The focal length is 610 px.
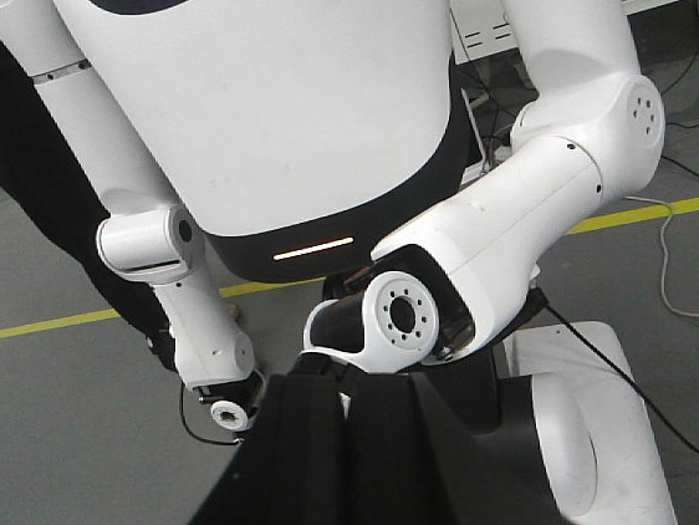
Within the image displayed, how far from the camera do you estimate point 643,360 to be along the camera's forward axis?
1.311m

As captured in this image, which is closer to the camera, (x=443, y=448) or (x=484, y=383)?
(x=443, y=448)

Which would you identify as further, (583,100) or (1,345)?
(1,345)

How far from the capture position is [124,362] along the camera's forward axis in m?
2.128

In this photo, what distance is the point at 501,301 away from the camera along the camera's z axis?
380mm

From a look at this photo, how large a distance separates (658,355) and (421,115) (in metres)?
1.057

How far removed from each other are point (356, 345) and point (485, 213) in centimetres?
13.1

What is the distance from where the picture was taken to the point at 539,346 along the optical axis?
3.361 ft

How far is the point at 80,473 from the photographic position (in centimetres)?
176.8

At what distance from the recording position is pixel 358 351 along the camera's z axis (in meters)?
0.333

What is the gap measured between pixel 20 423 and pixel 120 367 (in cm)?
38.5

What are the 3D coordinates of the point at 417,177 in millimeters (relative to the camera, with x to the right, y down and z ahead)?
(54, -69, 495)

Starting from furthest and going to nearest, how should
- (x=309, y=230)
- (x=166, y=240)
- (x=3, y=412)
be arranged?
(x=3, y=412) > (x=166, y=240) > (x=309, y=230)

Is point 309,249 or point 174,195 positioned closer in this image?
point 309,249

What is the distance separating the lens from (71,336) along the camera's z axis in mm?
2464

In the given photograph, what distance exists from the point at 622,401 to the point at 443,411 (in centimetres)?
90.2

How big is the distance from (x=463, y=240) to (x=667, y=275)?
1276 mm

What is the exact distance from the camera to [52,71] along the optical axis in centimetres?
58.6

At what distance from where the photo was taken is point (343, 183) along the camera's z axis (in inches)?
19.22

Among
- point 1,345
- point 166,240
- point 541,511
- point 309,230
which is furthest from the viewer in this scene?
point 1,345

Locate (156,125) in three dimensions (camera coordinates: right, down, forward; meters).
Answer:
(-0.157, -0.111, 0.498)

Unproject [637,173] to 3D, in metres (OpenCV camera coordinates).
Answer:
(0.215, -0.067, 0.467)

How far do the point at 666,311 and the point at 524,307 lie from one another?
44.68 inches
